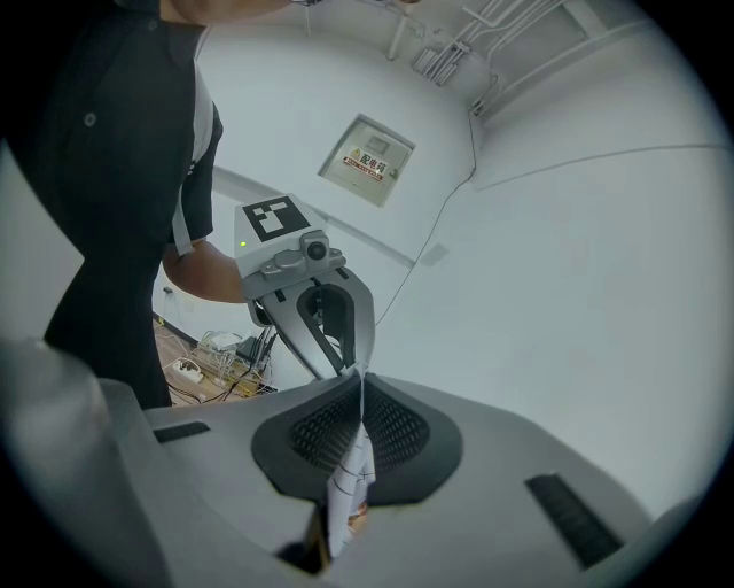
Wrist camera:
- So how far away from us is the point at (466, 387) in this picture, in meters?
- 0.571 m
- Straight-line distance, the point at (315, 358) to the point at (466, 387), in meters?
- 0.700 m
- How do the point at (315, 358) and the point at (259, 376) compare, which is closer to the camera?
- the point at (315, 358)
- Camera distance of the point at (381, 349), in meters?
- 1.268 m
- Out of the point at (459, 238) and the point at (504, 237), which is closer in?
- the point at (504, 237)
